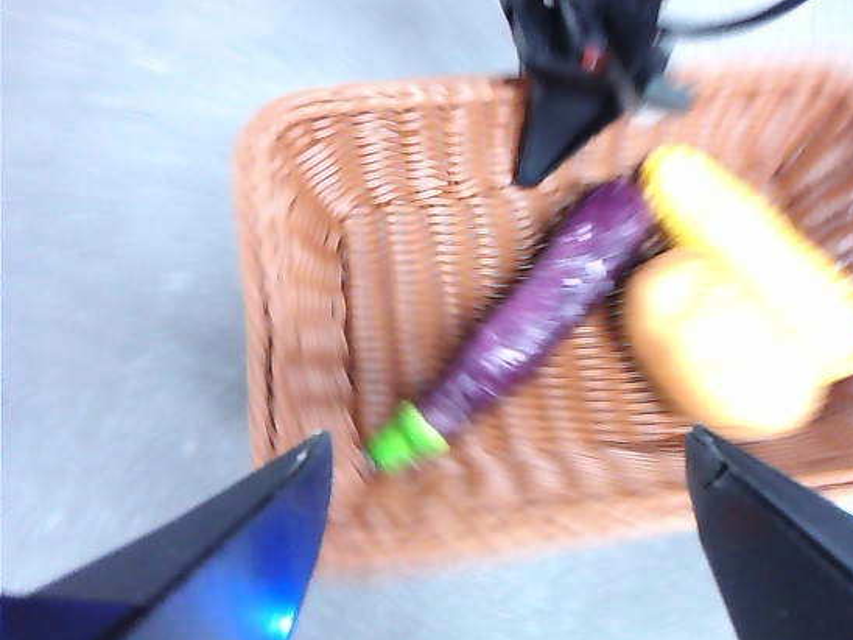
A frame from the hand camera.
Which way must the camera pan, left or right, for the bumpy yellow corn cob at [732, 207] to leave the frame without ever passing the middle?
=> Left.
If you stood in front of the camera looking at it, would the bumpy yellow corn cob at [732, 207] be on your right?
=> No.
